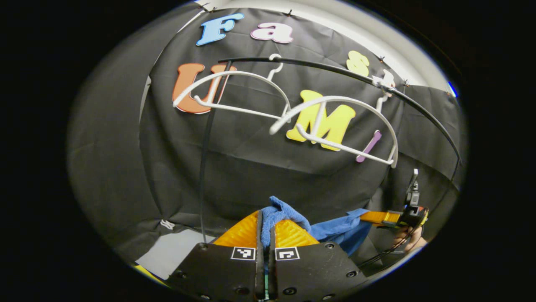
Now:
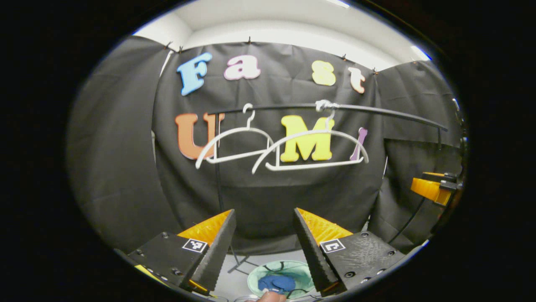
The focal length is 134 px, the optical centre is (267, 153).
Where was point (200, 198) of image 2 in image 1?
[179, 162]
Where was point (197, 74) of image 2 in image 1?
[222, 28]
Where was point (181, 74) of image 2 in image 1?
[204, 28]
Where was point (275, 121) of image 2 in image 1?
[293, 91]
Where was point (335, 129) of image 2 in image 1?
[352, 122]
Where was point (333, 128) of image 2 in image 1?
[352, 120]
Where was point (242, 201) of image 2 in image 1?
[227, 173]
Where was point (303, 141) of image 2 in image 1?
[318, 123]
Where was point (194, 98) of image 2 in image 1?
[209, 49]
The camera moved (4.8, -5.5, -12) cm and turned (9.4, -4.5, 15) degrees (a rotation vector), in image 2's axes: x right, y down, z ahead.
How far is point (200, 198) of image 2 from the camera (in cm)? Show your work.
In image 1: (179, 162)
Lens distortion: too large to triangulate
Estimated depth ≈ 71.6 cm
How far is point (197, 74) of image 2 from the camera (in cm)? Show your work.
In image 1: (222, 28)
Lens distortion: too large to triangulate
Estimated depth ≈ 57.8 cm
